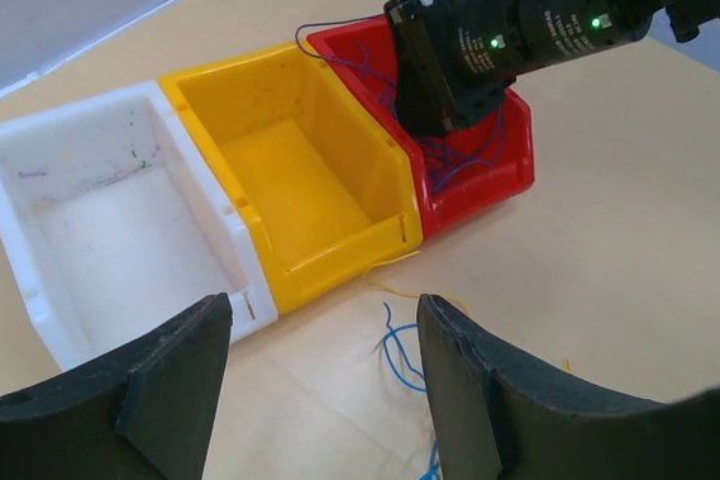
Measured along its longest side, the yellow bin at column 315, row 177 is about 7.2 inches.
The white bin at column 120, row 229 and the yellow bin at column 315, row 177 are 6.2 inches apart.
From the lens, the yellow bin at column 315, row 177 is about 16.3 inches away.
Judging by eye, the white bin at column 120, row 229 is 14.4 inches from the camera.
